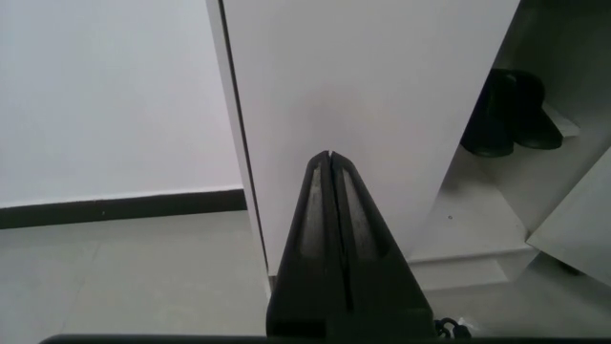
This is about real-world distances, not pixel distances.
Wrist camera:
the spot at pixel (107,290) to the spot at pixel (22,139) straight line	14.7 inches.
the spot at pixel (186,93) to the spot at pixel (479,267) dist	29.3 inches.
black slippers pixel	(512,114)
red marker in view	N.
